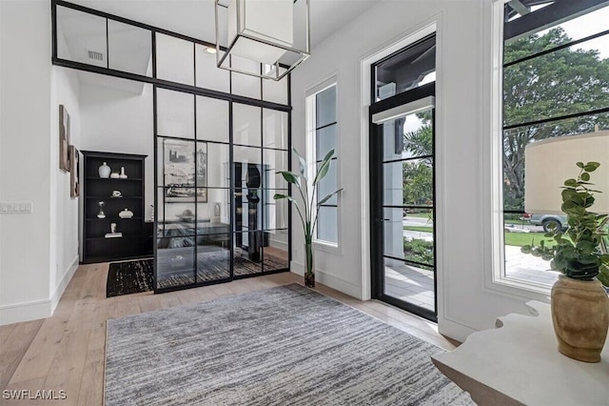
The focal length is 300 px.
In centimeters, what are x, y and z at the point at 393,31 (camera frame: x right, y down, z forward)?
(91, -175, 304)

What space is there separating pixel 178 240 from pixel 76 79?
3751mm

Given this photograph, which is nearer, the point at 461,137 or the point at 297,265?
the point at 461,137

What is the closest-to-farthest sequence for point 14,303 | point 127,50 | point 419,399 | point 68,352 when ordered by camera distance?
point 419,399 < point 68,352 < point 14,303 < point 127,50

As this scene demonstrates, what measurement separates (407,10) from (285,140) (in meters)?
2.42

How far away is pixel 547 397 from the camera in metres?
0.84

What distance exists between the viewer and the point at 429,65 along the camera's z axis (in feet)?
9.40

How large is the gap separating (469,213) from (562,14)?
1.49m

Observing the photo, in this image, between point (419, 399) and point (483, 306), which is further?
point (483, 306)

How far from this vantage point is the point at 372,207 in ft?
11.3

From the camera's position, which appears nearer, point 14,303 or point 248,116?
point 14,303

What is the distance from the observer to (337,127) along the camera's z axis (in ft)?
12.4

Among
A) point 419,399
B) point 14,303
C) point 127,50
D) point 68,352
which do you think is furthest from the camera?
point 127,50

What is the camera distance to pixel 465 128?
2.41 metres

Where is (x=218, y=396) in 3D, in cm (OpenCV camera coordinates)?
(-51, 115, 176)

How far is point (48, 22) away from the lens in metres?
3.04

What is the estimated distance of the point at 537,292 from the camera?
2.01m

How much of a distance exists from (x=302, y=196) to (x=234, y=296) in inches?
64.3

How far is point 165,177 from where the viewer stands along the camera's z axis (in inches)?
148

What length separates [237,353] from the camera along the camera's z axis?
225 cm

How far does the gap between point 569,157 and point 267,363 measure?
6.75ft

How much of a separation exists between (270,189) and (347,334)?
8.59 feet

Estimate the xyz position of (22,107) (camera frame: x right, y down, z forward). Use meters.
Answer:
(-2.74, -0.93, 2.89)
